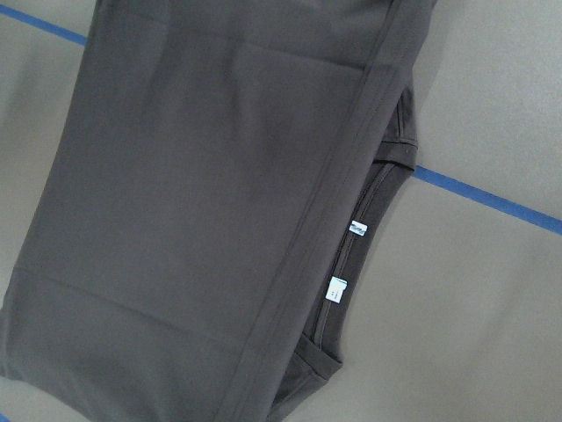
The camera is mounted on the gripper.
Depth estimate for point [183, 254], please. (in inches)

~14.8 in.

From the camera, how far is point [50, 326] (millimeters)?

~400 mm.

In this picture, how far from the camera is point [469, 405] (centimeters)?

~30.2 cm.

